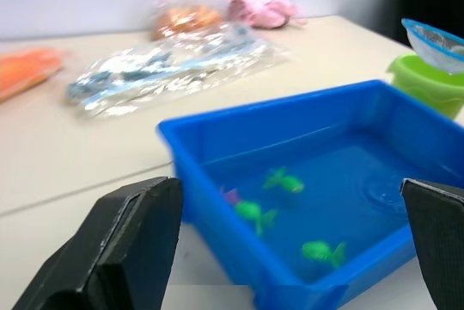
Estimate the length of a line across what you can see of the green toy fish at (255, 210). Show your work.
Physical size ≈ 2.9 cm
Endpoints: (247, 201), (269, 226)
Size in the image = sqrt((269 - 247)^2 + (226 - 201)^2) = 33 px
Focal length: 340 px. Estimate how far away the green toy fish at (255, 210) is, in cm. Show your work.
Depth = focal length * physical size / size in the image = 340 * 2.9 / 33 = 29.9 cm
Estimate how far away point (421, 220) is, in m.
0.087
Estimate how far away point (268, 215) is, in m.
0.304
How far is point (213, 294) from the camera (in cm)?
25.5
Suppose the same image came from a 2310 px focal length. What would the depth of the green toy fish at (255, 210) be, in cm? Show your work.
Depth = focal length * physical size / size in the image = 2310 * 2.9 / 33 = 203.0 cm
